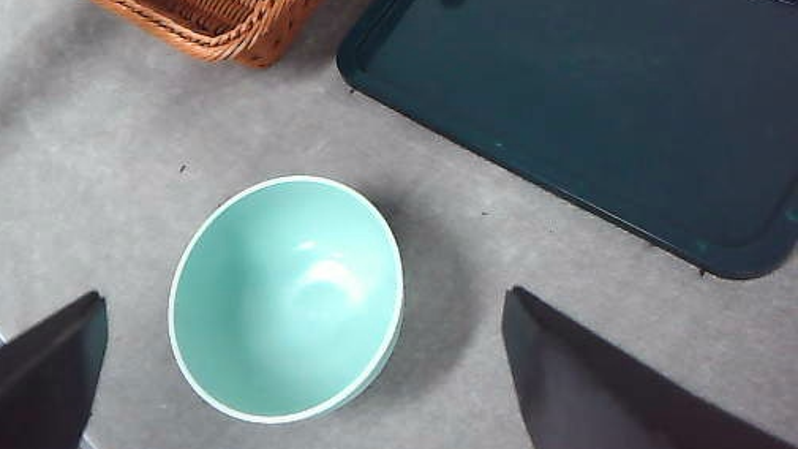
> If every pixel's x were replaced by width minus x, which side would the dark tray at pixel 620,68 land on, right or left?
left
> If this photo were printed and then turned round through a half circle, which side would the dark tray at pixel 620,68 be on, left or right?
left
